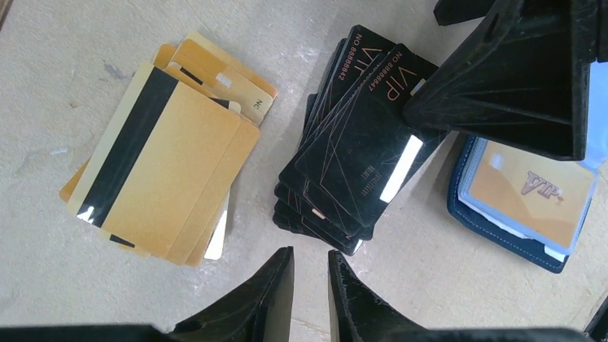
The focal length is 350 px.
### Checking alignment with the gold credit card near (535, 187): does the arm go left or right?
Options: right | left
right

### How far ahead along the tool axis is the gold credit card near (535, 187) from the TCP?
Options: 69 millimetres | 26 millimetres | 113 millimetres | 42 millimetres
69 millimetres

